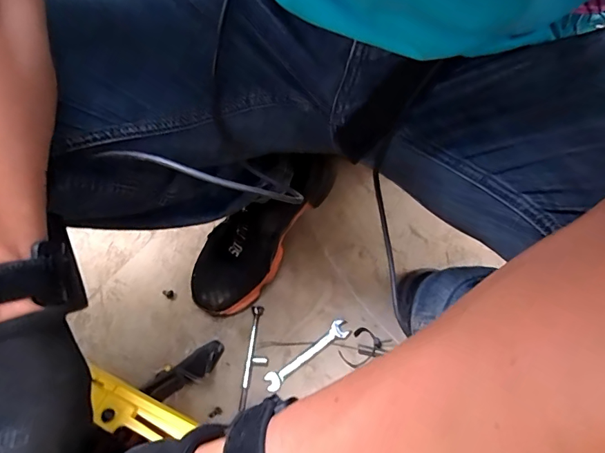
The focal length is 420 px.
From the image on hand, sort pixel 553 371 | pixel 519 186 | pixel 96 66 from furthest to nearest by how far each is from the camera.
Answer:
pixel 96 66
pixel 519 186
pixel 553 371

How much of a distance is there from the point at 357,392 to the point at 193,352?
0.440m

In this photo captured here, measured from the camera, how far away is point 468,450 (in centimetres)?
13.1

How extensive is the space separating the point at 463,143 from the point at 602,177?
97 millimetres

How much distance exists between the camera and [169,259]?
61.4 cm

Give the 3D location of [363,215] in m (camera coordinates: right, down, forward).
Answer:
(0.095, -0.018, 0.652)

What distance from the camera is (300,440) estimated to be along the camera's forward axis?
16.0cm

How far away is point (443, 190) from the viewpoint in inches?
12.36

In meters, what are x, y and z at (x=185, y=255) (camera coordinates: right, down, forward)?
(-0.171, 0.042, 0.616)

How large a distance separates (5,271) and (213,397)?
37.4cm

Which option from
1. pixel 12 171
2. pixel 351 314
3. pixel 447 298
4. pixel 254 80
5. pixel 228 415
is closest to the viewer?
pixel 12 171

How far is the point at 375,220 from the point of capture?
2.136 feet

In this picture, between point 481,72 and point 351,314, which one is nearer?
point 481,72

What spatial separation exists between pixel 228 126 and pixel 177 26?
3.28 inches

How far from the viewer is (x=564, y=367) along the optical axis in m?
0.116

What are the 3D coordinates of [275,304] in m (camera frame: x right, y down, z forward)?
(-0.037, 0.109, 0.590)

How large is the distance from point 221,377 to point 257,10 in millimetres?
429

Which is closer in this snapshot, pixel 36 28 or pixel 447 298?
pixel 36 28

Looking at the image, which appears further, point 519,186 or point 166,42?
point 166,42

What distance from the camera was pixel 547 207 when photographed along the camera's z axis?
0.237 meters

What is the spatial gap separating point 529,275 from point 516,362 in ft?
0.105

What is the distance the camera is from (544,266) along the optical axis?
13.8 cm

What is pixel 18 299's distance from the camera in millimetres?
221
